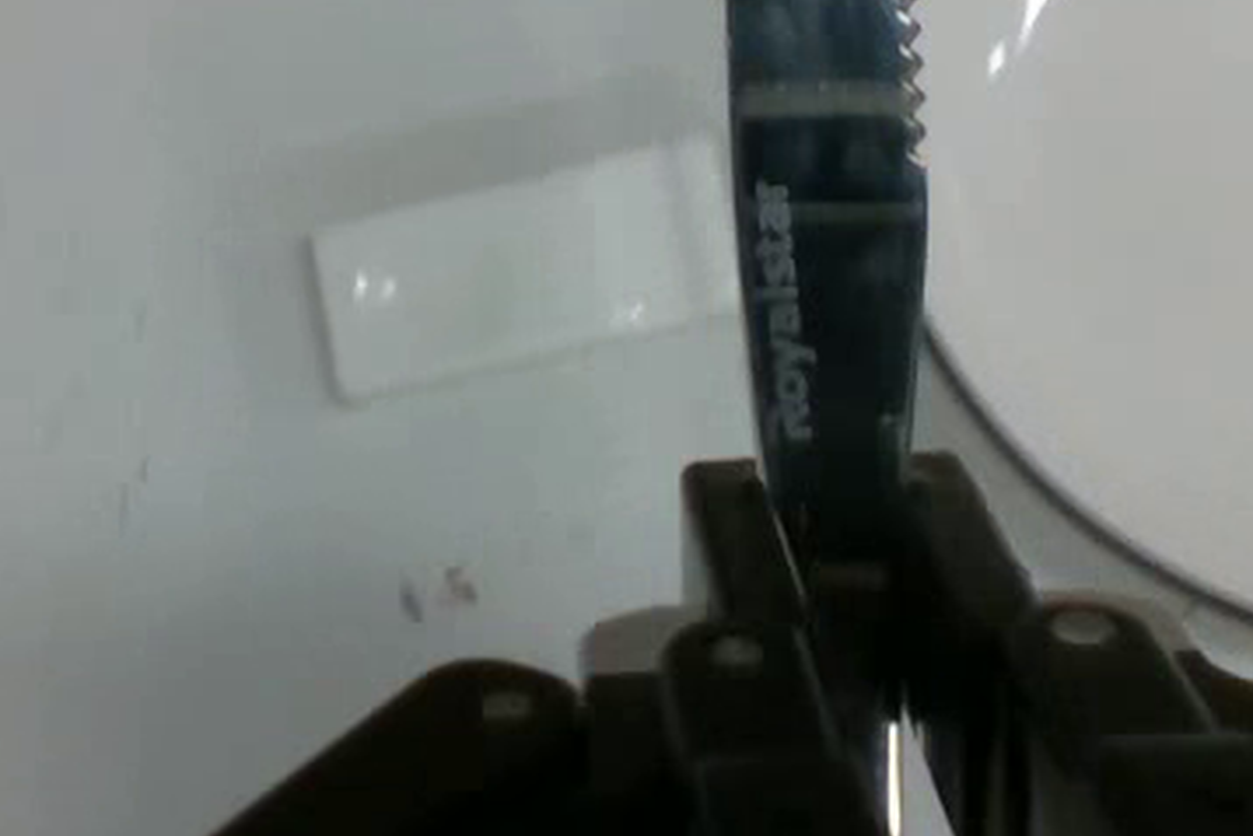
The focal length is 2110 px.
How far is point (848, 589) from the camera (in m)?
0.186
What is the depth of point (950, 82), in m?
0.345
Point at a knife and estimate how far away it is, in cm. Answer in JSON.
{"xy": [827, 183], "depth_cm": 18.0}
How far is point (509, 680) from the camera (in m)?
0.150
